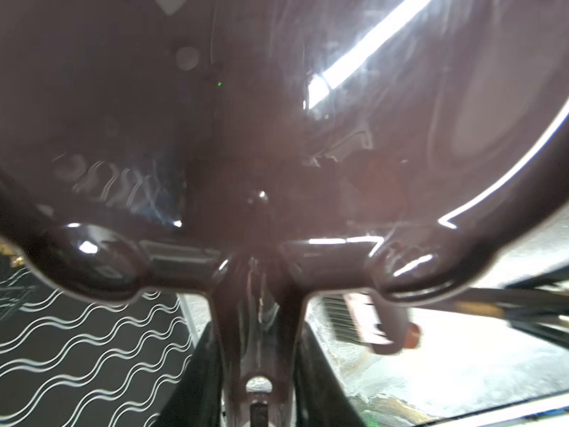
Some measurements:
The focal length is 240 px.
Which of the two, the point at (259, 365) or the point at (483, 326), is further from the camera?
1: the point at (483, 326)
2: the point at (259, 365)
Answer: 1
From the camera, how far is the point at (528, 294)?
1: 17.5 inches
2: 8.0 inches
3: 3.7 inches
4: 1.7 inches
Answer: 2
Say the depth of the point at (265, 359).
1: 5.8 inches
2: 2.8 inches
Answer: 2
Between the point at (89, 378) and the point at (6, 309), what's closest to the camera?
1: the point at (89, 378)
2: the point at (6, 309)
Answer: 2
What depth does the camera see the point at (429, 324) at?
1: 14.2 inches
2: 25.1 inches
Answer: 1
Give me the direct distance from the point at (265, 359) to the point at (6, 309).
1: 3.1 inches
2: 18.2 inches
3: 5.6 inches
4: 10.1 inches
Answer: 2
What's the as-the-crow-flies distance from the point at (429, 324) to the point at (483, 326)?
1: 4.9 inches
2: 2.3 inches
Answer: 2
